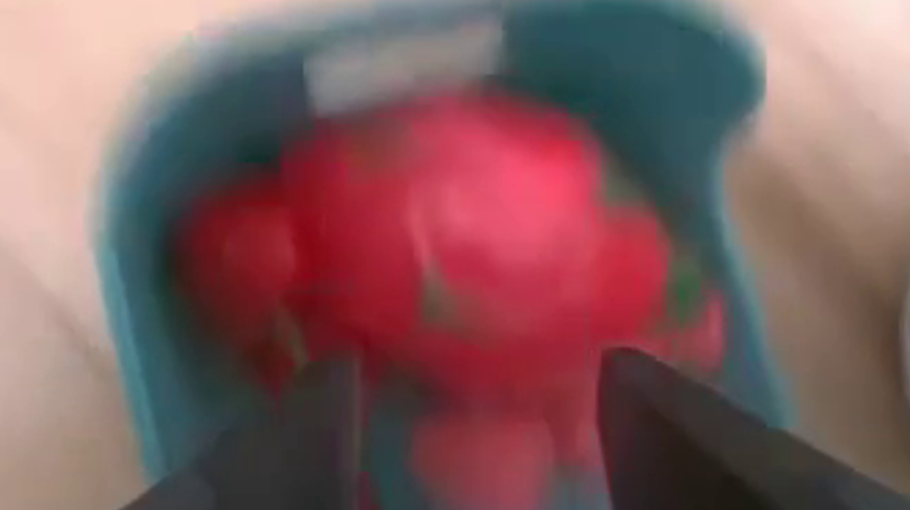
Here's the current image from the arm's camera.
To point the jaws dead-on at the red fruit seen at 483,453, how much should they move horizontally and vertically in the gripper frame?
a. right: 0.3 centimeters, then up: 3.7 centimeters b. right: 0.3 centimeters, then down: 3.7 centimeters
b
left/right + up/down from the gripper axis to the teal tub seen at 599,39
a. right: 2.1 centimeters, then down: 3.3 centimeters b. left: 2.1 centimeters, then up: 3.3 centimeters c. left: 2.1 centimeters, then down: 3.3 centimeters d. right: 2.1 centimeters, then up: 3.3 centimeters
d
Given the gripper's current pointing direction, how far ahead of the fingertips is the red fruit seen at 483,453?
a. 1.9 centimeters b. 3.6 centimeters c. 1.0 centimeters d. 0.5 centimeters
b
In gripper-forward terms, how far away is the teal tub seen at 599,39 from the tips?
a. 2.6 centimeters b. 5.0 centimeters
b
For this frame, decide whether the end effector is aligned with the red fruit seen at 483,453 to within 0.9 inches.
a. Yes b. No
b
